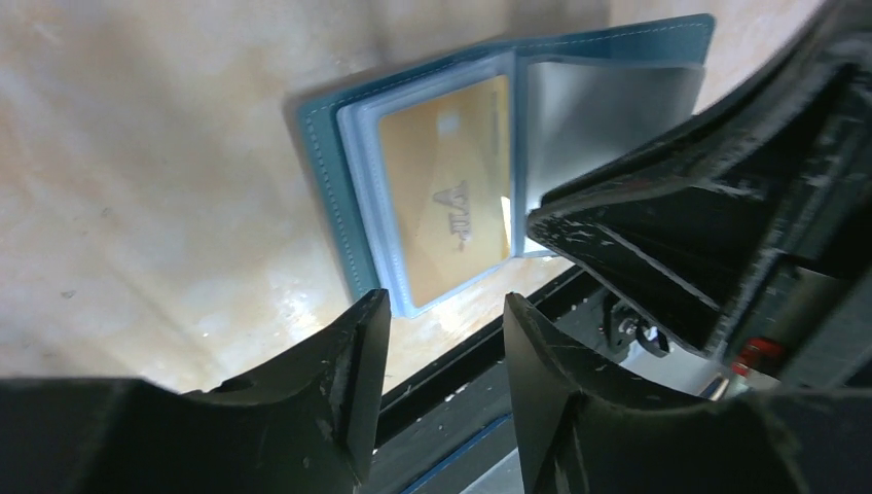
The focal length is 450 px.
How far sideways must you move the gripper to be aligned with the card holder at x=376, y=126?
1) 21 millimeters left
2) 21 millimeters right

1)

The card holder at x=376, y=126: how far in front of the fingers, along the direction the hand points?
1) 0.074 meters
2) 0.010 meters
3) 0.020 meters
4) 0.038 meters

4)

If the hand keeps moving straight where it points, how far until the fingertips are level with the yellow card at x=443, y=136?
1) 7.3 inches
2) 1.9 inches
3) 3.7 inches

2)

